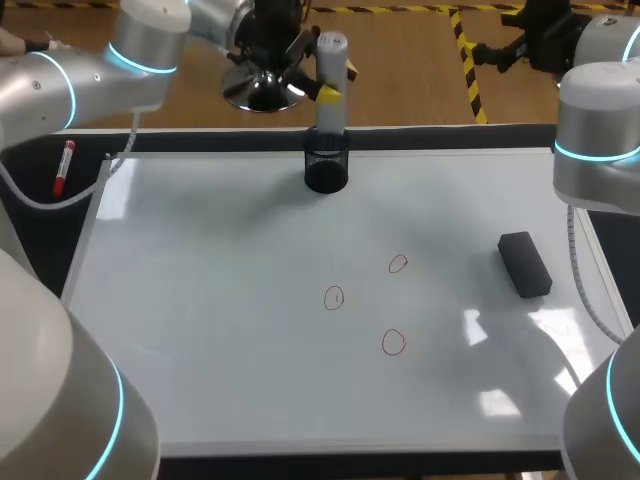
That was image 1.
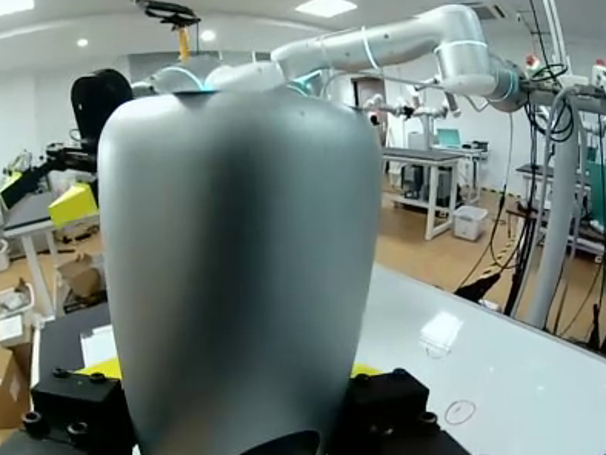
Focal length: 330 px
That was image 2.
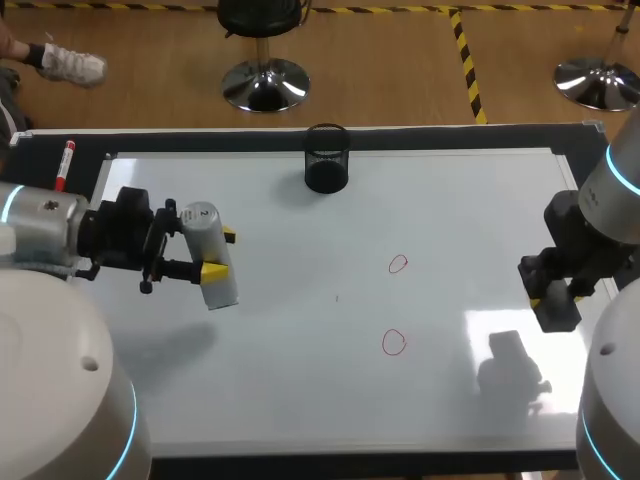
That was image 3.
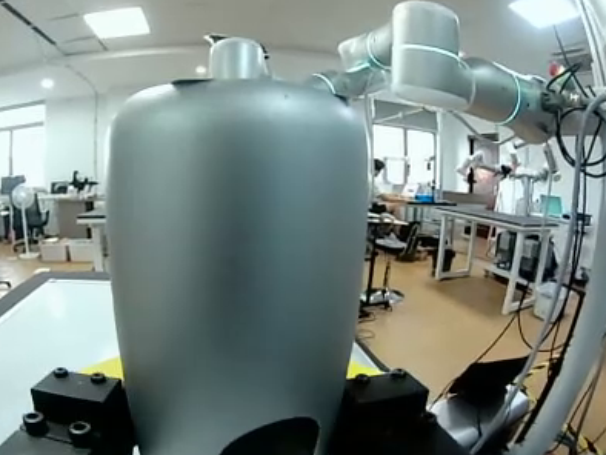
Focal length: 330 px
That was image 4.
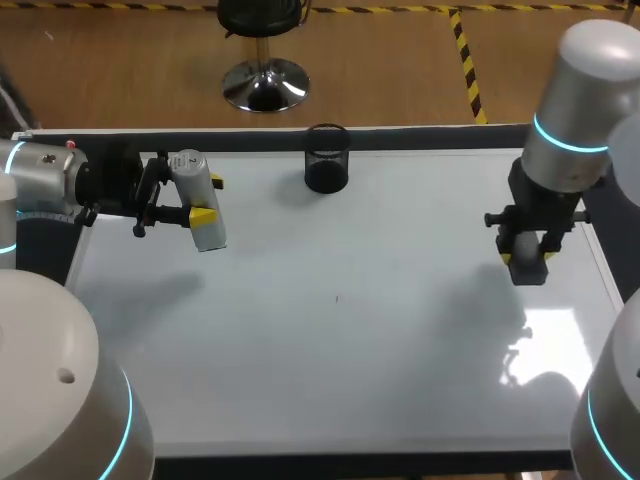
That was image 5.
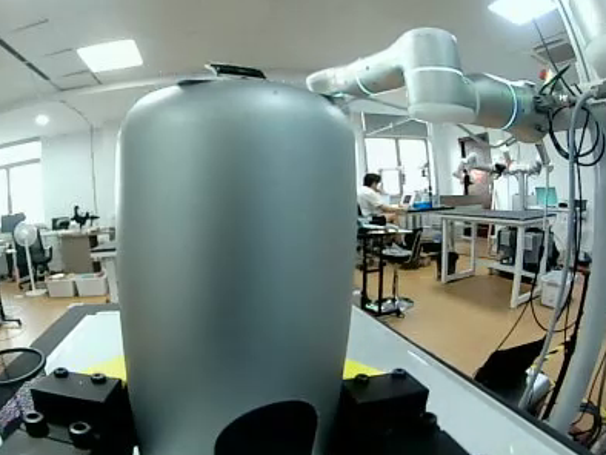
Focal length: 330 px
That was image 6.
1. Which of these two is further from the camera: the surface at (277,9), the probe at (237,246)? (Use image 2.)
surface at (277,9)
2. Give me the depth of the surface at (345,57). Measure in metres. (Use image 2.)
0.647
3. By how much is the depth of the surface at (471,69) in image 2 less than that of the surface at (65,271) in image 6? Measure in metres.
2.799
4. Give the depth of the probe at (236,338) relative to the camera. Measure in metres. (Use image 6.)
0.059
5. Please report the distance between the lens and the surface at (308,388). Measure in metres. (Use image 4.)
0.067
